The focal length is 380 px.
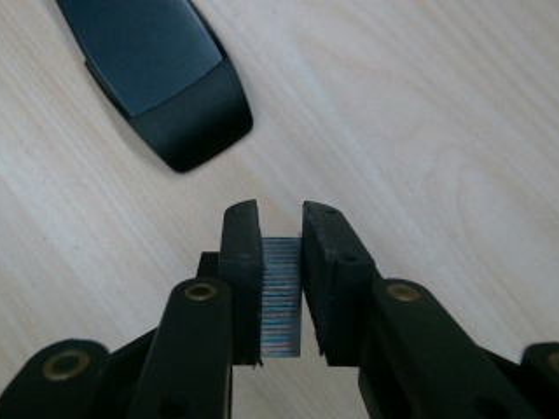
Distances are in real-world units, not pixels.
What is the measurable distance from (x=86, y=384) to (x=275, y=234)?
107 millimetres

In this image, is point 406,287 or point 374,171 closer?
point 406,287

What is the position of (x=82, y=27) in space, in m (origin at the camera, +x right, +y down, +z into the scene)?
(-0.077, -0.072, 0.142)

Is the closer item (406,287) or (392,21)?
(406,287)

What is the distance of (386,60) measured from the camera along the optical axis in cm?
16.6

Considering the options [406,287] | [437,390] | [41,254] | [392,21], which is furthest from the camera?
[392,21]

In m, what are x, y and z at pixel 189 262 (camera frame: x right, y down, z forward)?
(-0.036, 0.021, 0.149)

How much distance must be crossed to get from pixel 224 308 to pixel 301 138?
0.346 feet

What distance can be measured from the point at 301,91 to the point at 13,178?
4.92 inches

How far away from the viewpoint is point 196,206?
5.98 inches

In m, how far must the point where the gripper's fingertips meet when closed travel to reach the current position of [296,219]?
0.043

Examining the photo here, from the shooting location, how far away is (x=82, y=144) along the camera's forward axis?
5.93 inches

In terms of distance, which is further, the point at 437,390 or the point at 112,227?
the point at 112,227

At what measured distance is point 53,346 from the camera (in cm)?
5.8

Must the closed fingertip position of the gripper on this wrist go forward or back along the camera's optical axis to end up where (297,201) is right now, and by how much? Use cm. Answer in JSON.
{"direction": "forward", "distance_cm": 4.3}

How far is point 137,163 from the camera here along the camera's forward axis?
0.152m

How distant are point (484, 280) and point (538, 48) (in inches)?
4.07

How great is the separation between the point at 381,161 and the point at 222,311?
11.5cm

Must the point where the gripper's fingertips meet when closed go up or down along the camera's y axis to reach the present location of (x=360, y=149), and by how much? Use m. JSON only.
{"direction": "up", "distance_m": 0.031}

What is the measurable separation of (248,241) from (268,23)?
0.389 feet

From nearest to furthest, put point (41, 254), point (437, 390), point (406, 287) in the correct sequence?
point (437, 390), point (406, 287), point (41, 254)

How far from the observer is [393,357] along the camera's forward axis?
0.062 m

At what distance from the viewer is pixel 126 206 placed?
14.9cm

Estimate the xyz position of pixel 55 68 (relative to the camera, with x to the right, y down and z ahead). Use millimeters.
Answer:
(-96, -60, 153)

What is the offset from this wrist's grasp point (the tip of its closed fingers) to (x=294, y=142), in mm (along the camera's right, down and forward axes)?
(7, -34, 46)

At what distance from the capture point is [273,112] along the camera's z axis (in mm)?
159

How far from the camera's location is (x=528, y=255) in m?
0.162
